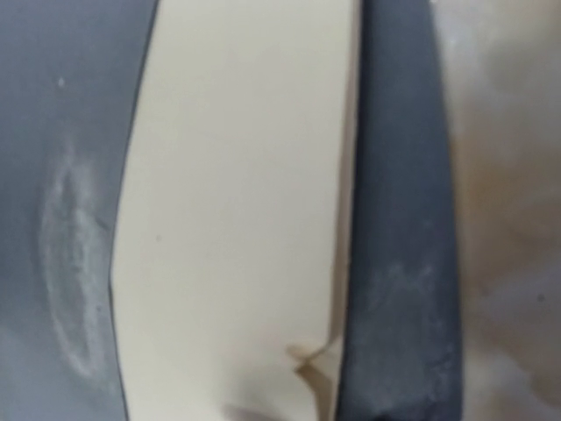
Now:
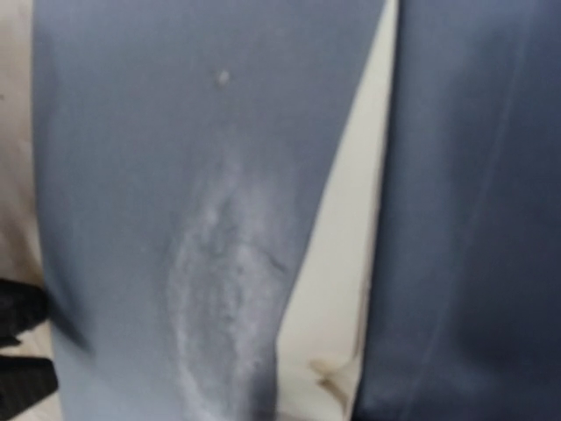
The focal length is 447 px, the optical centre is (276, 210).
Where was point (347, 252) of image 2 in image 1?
[149, 203]
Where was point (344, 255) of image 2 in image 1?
[147, 207]
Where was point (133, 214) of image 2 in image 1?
[20, 197]
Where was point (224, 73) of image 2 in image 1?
[61, 79]
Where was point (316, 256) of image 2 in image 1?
[130, 210]
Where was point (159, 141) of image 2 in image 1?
[29, 137]
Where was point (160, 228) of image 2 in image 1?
[37, 205]
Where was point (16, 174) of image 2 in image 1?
out of view
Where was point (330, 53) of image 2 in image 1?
[118, 52]
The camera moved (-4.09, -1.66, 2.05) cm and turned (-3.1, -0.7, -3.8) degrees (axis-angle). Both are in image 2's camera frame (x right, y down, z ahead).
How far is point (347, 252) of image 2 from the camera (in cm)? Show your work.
Same point in image 1: (149, 203)
Lens distortion: small
Corrected for the turn = (149, 203) rotated by (3.1, 0.7, 3.8) degrees = (156, 171)
Parallax in x = 156 − 347 = -191 px
Pixels from centre = 156 − 276 = -120 px
Depth = (focal length × move right − pixels from centre × move ahead) / parallax = (447 × (-4.09) − (-120) × 2.05) / (-191) = (-1828.23 − (-246)) / (-191) = -1582.23 / (-191) = 8.3 cm
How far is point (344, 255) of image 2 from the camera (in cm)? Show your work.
Same point in image 1: (147, 207)
Lens distortion: small
Corrected for the turn = (147, 207) rotated by (3.1, 0.7, 3.8) degrees = (154, 174)
Parallax in x = 154 − 344 = -190 px
Pixels from centre = 154 − 276 = -122 px
Depth = (focal length × move right − pixels from centre × move ahead) / parallax = (447 × (-4.09) − (-122) × 2.05) / (-190) = (-1828.23 − (-250.1)) / (-190) = -1578.13 / (-190) = 8.3 cm
